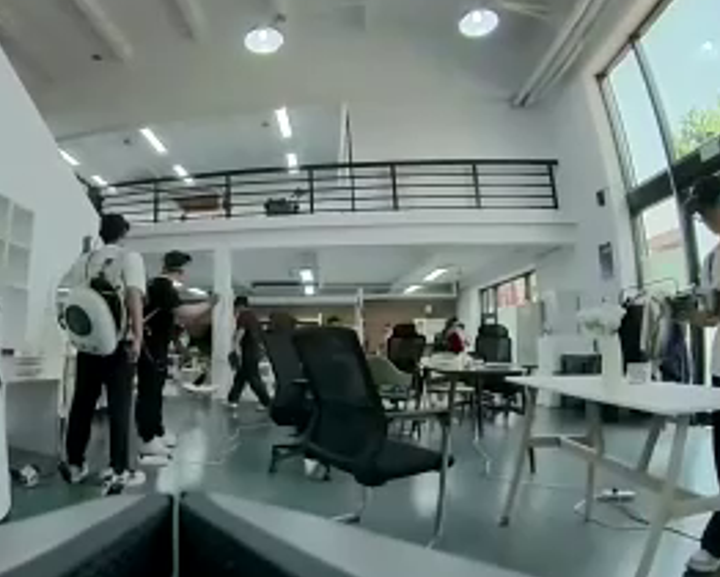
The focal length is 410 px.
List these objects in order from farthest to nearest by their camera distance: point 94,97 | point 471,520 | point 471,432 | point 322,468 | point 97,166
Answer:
1. point 97,166
2. point 94,97
3. point 471,432
4. point 322,468
5. point 471,520

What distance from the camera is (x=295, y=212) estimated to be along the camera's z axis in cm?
612.7

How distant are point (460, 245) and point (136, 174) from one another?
6228 millimetres

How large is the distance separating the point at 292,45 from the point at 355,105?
4.609ft

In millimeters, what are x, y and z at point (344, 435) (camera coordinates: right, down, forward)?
(-39, 586, 1656)

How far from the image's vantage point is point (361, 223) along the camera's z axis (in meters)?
5.869

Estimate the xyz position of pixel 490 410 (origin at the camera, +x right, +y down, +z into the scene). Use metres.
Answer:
(1.595, 1.414, 5.108)

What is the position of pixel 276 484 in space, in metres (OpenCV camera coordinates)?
(-0.442, 1.192, 2.352)

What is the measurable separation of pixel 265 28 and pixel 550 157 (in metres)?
4.574

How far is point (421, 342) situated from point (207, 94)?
5031 mm

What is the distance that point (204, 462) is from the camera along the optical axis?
2628 millimetres

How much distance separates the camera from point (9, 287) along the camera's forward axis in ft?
6.880

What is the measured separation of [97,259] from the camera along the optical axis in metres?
1.981

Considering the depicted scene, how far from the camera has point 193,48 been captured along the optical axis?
593.9cm

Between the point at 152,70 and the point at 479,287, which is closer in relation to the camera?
the point at 152,70

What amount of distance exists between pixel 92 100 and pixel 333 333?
6.949 m

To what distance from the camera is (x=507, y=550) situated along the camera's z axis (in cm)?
172.8

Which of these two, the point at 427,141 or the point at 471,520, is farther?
the point at 427,141

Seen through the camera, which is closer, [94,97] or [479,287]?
[94,97]

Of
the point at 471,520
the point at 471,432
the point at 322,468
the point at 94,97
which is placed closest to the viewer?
the point at 471,520

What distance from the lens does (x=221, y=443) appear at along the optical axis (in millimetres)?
3206

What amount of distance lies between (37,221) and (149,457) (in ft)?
6.513

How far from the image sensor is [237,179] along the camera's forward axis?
21.470 feet
